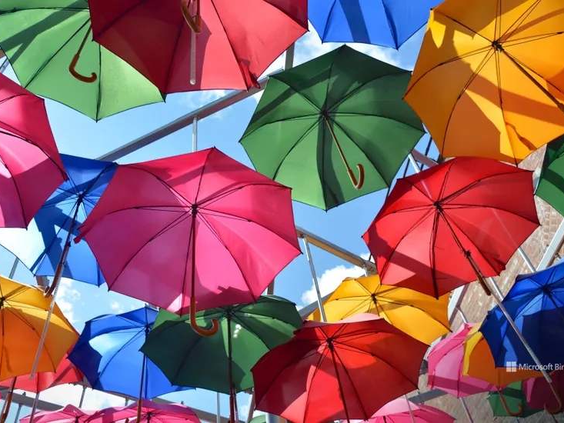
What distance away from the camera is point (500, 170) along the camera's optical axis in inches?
155

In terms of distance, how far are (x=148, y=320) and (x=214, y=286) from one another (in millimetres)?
1864

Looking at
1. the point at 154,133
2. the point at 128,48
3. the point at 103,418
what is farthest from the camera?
the point at 154,133

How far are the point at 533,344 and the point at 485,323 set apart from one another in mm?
494

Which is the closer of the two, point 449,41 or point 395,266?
point 449,41

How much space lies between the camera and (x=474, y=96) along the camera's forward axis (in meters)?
3.65

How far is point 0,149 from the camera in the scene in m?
3.31

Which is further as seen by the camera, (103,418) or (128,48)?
(103,418)

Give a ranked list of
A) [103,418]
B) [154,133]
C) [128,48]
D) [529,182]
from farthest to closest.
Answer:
1. [154,133]
2. [103,418]
3. [529,182]
4. [128,48]

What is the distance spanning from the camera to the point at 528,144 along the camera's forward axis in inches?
143

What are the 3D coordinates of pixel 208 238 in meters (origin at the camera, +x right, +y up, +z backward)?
(-0.54, -0.20, -3.69)

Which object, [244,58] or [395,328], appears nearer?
[244,58]

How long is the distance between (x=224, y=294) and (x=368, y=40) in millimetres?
2297

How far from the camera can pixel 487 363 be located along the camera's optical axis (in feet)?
16.2

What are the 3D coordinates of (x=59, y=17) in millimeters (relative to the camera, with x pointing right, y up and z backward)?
(-1757, 1535, -3887)

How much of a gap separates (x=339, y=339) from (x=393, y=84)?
86.8 inches

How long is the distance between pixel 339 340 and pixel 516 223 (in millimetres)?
1738

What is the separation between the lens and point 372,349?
4308mm

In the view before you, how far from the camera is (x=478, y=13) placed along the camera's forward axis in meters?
3.40

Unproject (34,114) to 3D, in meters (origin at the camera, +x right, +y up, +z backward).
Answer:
(-1.62, 0.63, -3.21)

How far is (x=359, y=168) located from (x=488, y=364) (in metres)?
2.57

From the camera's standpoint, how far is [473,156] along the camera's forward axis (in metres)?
3.79

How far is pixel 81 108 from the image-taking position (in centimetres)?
410
